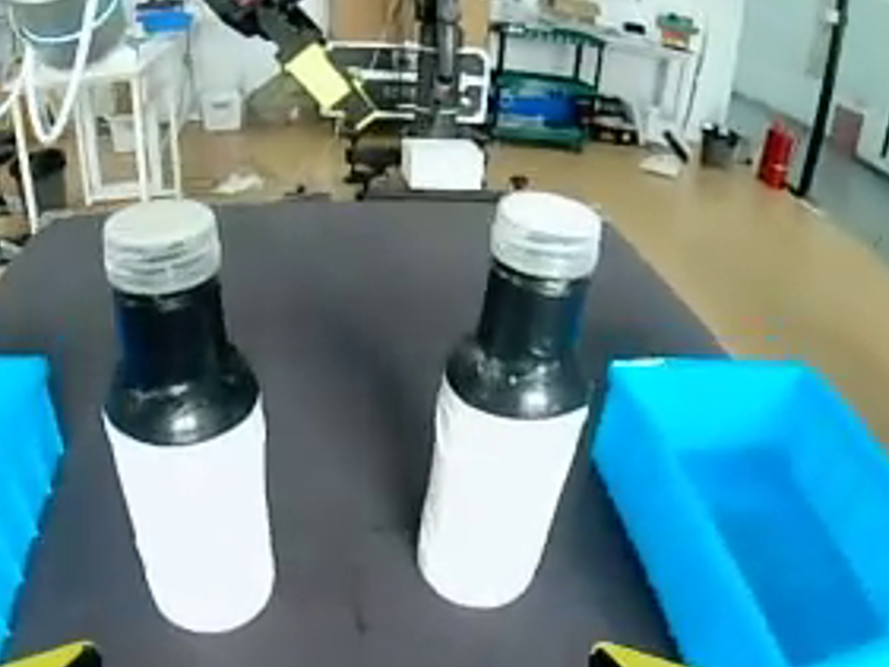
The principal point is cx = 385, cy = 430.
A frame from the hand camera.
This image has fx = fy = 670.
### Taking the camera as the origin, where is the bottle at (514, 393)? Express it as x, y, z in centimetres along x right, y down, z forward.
[5.3, -1.2, 25.4]

